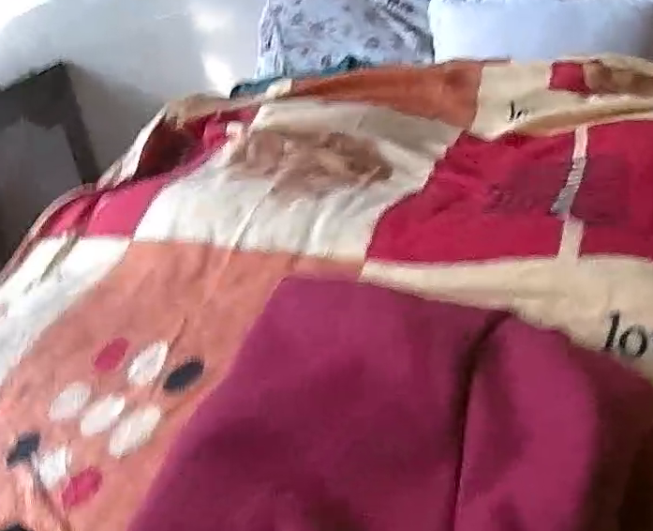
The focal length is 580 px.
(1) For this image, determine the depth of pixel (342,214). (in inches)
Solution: about 17.0 inches
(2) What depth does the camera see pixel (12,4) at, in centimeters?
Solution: about 177.5 centimeters
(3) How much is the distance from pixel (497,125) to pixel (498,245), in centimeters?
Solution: about 29.9 centimeters
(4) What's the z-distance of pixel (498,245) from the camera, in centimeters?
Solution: about 34.3 centimeters
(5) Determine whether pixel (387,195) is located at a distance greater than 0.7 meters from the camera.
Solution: nope
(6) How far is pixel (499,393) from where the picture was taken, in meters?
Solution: about 0.188 meters
